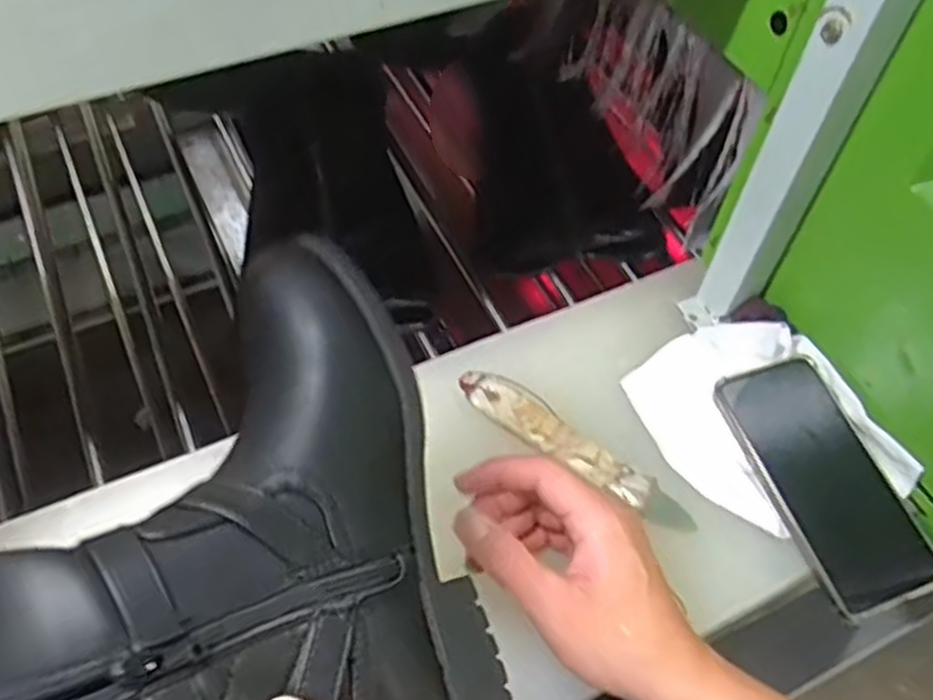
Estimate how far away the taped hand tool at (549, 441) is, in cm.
52.3
